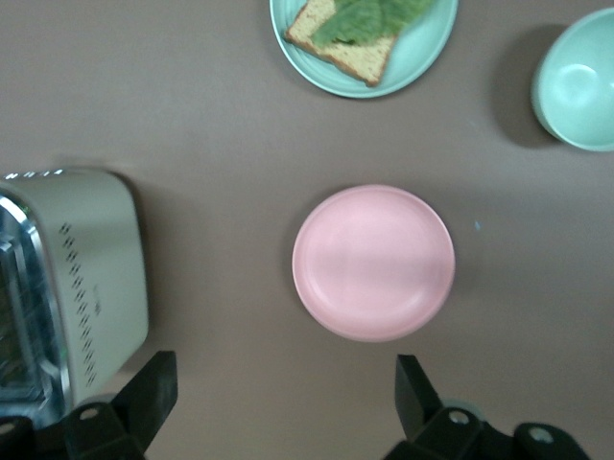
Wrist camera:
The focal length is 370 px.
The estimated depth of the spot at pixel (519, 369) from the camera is 50.9 centimeters.
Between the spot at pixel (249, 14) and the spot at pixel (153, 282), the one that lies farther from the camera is the spot at pixel (153, 282).
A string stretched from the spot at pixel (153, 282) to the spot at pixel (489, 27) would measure 52.0 centimeters.
